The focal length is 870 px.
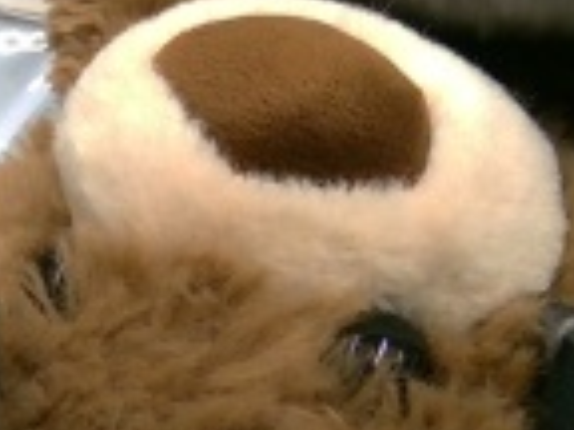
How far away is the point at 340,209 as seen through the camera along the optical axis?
0.114m

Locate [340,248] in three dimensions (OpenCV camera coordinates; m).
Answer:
(0.006, 0.004, 0.111)

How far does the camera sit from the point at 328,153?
102mm

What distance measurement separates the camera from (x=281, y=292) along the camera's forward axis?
0.101 meters

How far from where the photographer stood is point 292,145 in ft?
0.335

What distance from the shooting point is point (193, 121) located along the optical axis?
0.106m

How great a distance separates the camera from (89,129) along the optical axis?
0.108 meters

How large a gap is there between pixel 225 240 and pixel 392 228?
26 millimetres

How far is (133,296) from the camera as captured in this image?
0.314 ft

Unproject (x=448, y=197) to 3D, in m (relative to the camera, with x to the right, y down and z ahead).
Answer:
(0.020, -0.002, 0.112)

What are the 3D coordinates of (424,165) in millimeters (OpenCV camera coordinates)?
(16, -6, 108)

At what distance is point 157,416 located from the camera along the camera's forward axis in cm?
8.8

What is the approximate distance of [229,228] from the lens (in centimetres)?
10.0

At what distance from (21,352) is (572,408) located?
59 mm
